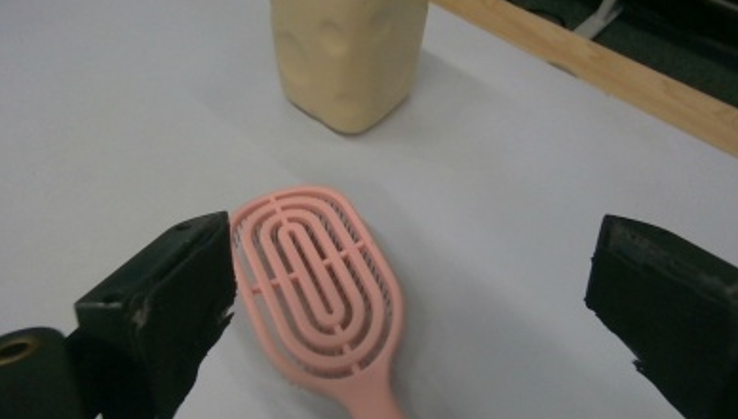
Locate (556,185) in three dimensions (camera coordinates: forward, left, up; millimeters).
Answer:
(290, -132, 17)

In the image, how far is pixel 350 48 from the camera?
9.29 inches

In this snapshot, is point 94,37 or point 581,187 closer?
point 581,187

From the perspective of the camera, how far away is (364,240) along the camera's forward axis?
0.216 m

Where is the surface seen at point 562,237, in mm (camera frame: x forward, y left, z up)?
(267, -125, -18)

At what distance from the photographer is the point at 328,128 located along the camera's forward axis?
12.10 inches

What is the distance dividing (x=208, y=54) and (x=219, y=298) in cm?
32.0

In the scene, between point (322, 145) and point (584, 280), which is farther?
point (322, 145)

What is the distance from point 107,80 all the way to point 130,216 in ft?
0.445

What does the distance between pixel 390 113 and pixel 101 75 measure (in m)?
0.231

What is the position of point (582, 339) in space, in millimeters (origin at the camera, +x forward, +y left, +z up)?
(230, -120, -73)

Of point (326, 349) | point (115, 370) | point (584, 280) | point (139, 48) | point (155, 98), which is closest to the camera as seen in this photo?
point (115, 370)

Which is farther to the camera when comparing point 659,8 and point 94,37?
point 659,8

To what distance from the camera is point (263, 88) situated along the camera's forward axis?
0.327 m

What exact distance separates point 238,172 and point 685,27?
1.908 meters

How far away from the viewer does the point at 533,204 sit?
280 mm

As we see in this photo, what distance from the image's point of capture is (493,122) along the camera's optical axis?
0.321 metres

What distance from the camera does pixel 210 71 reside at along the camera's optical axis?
0.335 metres

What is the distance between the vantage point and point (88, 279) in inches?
9.17

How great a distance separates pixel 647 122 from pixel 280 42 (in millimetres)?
293

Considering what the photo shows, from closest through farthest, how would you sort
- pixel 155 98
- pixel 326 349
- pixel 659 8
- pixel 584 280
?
pixel 326 349, pixel 584 280, pixel 155 98, pixel 659 8

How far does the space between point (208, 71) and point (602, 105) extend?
32.4cm

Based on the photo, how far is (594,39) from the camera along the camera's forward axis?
147.2 centimetres
